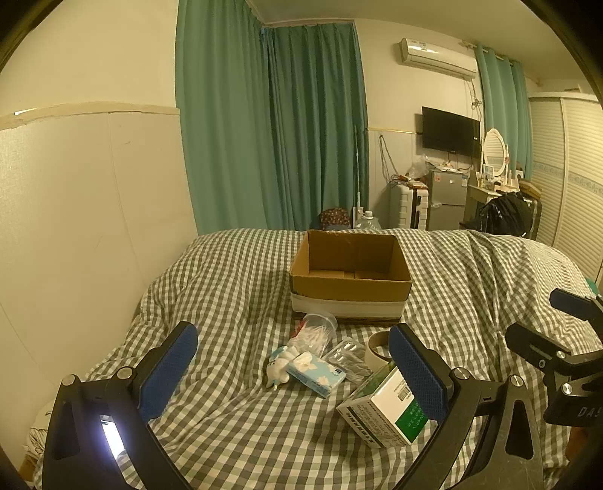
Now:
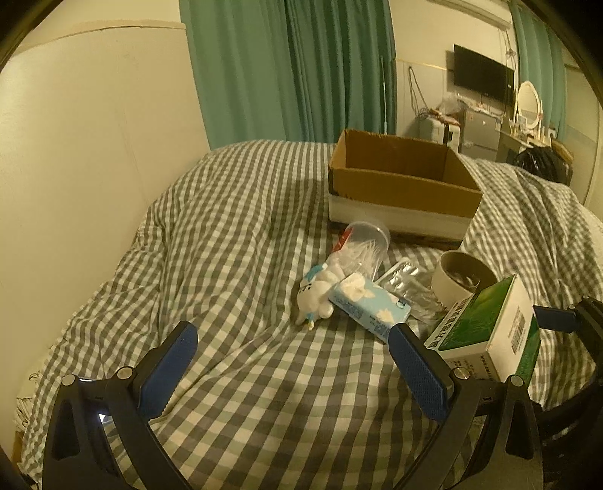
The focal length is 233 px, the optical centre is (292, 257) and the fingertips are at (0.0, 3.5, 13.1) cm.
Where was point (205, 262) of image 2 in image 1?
[201, 342]
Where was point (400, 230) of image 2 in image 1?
[346, 316]
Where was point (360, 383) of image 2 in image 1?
[302, 420]
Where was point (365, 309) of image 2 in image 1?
[309, 376]
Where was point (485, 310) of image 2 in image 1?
[381, 376]
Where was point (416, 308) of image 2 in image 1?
[350, 373]
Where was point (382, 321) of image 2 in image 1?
[320, 384]
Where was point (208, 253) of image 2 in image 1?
[203, 336]
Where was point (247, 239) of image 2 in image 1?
[231, 326]
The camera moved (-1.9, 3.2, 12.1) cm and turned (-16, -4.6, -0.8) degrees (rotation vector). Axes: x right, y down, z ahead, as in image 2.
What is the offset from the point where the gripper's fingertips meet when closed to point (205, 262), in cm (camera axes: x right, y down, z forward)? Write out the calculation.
Same point in image 1: (201, 342)
Lens distortion: too large to triangulate
Depth by eye ≈ 27.4 cm
Right of the camera ≈ -10.8 cm
Down from the camera ≈ 0.5 cm
From the fingertips = (right, down, depth) - fingertips = (-10.8, 0.5, 27.4) - (0.0, 3.5, 13.1) = (-10.8, -3.0, 14.3) cm
Between the fingers? no
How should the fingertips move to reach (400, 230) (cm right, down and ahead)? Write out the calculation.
Same point in image 1: (346, 316)
Lens distortion: too large to triangulate
Depth by eye ≈ 30.1 cm
Right of the camera ≈ 15.2 cm
Down from the camera ≈ -3.8 cm
From the fingertips = (right, down, depth) - fingertips = (15.2, -3.8, 30.1) - (0.0, 3.5, 13.1) = (15.2, -7.3, 17.0) cm
Between the fingers? no
